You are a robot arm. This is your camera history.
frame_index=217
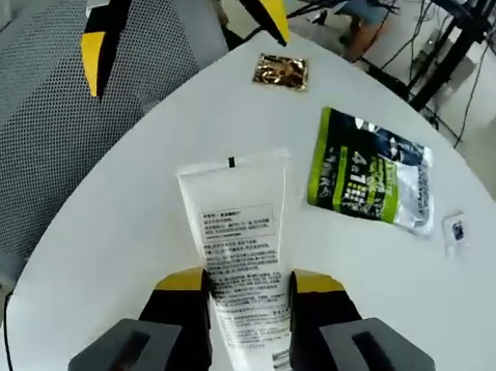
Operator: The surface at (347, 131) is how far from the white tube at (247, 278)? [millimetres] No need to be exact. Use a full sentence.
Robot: The Euclidean distance from the white tube at (247, 278) to the surface at (347, 131) measures 183 mm.
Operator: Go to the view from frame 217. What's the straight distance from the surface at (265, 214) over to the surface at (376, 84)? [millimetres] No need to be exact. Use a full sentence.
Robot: The straight-line distance between the surface at (265, 214) and the surface at (376, 84) is 270 mm.
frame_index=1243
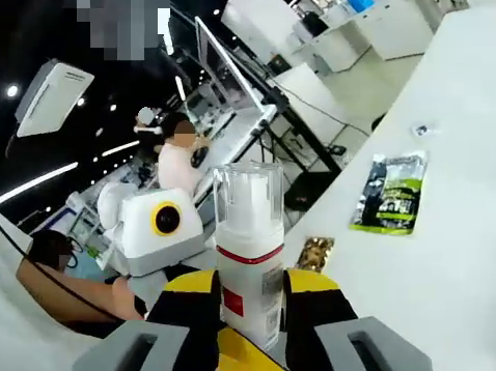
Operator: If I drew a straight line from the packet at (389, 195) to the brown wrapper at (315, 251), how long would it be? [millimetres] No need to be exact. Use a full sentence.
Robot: The distance from the packet at (389, 195) to the brown wrapper at (315, 251) is 151 mm.
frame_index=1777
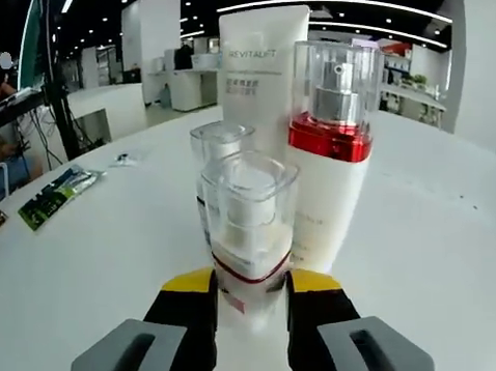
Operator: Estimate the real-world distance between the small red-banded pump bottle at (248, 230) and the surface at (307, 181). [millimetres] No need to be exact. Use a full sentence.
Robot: Measured point to point, the small red-banded pump bottle at (248, 230) and the surface at (307, 181) are 36 mm apart.
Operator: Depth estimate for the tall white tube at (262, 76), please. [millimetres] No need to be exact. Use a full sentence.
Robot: In camera coordinates, the tall white tube at (262, 76) has a depth of 101 mm.
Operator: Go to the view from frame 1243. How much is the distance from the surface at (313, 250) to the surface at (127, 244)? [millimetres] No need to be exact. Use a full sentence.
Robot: The real-world distance between the surface at (313, 250) and the surface at (127, 244) is approximately 293 mm.
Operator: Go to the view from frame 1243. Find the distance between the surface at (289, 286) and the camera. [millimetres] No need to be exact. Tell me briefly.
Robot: The surface at (289, 286) is at a depth of 91 mm.
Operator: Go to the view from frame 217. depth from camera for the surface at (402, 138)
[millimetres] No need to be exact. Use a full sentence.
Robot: From where the picture was taken, the surface at (402, 138) is about 212 mm away.
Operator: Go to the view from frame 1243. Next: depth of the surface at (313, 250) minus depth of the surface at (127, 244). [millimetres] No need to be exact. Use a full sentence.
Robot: Taking the surface at (127, 244) as the reference, the surface at (313, 250) is farther away by 208 mm.
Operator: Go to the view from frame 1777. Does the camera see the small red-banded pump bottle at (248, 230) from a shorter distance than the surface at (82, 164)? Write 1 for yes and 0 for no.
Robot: 1
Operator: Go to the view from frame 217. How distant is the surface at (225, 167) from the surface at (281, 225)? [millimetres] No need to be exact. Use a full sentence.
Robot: Taking depth into account, the surface at (281, 225) and the surface at (225, 167) are 38 mm apart.
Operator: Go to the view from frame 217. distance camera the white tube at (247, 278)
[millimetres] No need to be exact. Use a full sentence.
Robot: In camera coordinates, the white tube at (247, 278) has a depth of 101 mm.
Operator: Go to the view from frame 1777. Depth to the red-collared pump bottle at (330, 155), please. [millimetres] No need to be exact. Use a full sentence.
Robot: From the lens, the red-collared pump bottle at (330, 155) is about 84 mm away.
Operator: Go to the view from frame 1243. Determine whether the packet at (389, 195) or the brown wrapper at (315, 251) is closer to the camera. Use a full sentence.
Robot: Comparing the packet at (389, 195) and the brown wrapper at (315, 251), the smaller distance from the camera belongs to the packet.
